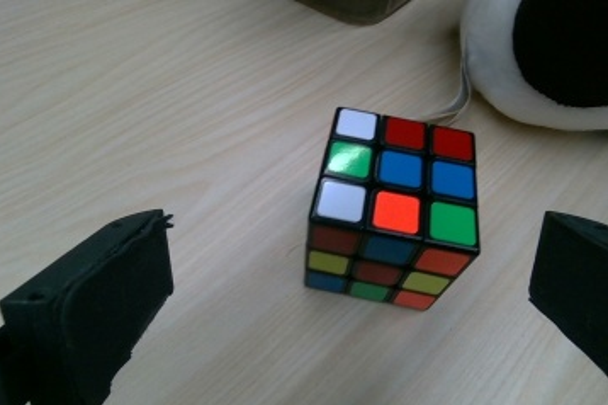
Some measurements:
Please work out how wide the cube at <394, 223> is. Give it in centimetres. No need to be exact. 6 centimetres.
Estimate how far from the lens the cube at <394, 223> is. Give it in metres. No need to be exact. 0.12 metres.
